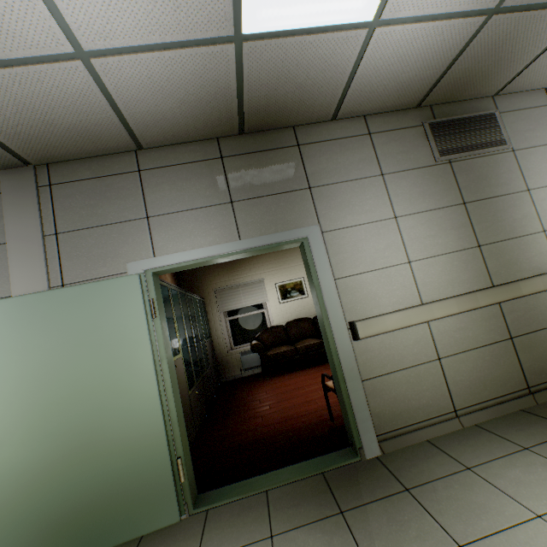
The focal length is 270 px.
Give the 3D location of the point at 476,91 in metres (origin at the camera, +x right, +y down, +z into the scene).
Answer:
(2.26, -2.02, 3.05)

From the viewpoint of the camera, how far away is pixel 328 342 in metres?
2.59

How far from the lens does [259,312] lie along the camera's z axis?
762 centimetres

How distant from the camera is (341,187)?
2857 millimetres

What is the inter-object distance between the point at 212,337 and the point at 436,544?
20.7 feet

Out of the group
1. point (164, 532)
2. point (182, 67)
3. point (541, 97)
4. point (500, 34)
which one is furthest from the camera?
point (541, 97)

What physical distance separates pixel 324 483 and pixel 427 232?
100 inches

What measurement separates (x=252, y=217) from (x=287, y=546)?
2.50m

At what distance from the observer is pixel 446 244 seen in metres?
2.86

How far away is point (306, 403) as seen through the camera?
13.6ft

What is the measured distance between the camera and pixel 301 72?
2.24 m

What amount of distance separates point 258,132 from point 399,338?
99.4 inches

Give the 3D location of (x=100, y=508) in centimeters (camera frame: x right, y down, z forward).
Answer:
(-131, 179, 207)

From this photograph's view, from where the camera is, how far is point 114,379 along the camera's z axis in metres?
2.25

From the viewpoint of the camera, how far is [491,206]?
2.99 metres

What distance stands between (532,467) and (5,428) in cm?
381

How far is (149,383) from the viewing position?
7.50ft

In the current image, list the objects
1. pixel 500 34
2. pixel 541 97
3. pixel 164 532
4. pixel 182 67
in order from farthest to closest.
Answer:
pixel 541 97 > pixel 500 34 > pixel 164 532 > pixel 182 67

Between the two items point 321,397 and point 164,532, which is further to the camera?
point 321,397

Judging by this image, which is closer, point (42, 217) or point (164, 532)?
point (164, 532)

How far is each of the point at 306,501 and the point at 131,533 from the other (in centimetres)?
136

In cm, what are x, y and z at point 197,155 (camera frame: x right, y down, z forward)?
(-76, -119, 277)

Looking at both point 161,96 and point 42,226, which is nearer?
point 161,96
